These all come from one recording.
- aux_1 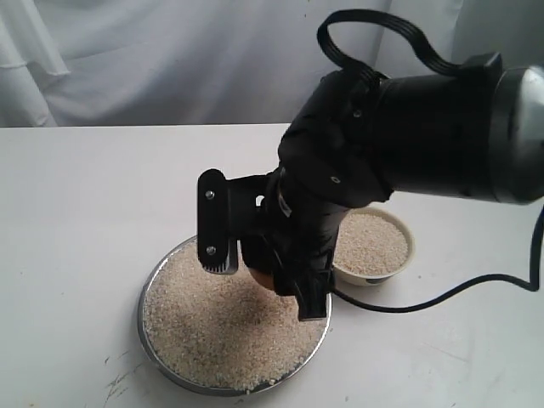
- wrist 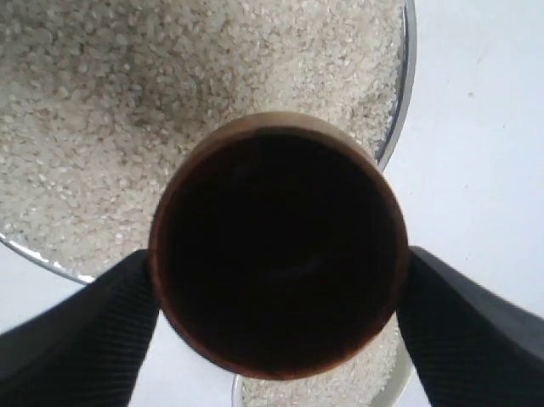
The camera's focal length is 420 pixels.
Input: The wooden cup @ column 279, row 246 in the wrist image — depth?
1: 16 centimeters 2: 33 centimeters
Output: 1
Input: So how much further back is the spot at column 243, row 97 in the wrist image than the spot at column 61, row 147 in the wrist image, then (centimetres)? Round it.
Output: 4 centimeters
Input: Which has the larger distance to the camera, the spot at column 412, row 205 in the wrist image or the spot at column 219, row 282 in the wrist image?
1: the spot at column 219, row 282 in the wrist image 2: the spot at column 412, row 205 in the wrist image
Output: 2
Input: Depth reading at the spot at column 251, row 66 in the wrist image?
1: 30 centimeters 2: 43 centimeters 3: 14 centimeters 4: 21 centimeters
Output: 4
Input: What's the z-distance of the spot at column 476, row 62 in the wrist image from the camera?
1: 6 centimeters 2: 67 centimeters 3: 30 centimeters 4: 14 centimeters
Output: 3
